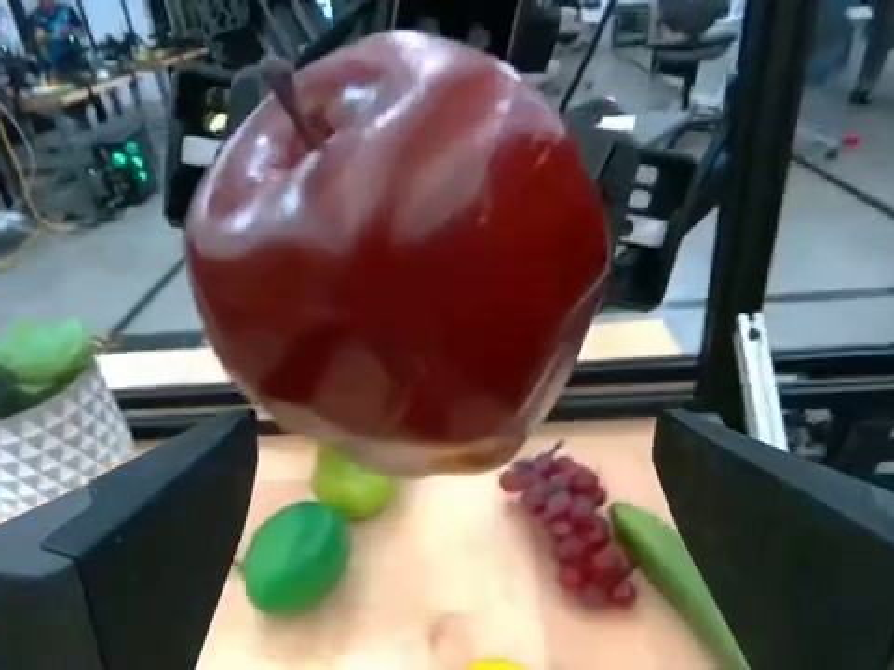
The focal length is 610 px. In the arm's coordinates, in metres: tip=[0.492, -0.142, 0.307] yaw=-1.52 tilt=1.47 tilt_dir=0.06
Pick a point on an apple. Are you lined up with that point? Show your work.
Apple: at (395, 242)
Spot straight below the gripper: (455, 446)
Error right in the image ≈ -0.005 m
Error up in the image ≈ -0.006 m (as if seen from straight overhead; perspective puts the point's pixel above the landing spot)
Image right, in the arm's axes = (cos(yaw), sin(yaw)) = (cos(-1.52), sin(-1.52)) = (0.051, -0.999)
Image up, in the arm's axes = (-sin(yaw), cos(yaw)) = (0.999, 0.051)
Move = error right × image right + error up × image up = -0.005 × (0.051, -0.999) + (-0.006) × (0.999, 0.051) = (-0.006, 0.005) m
New position = tip + move = (0.492, -0.142) + (-0.006, 0.005) = (0.486, -0.137) m
Distance to move = √((-0.006)² + 0.005²) = 0.008 m
Lined up (within 0.02 m)? 0.008 < 0.02, so yes
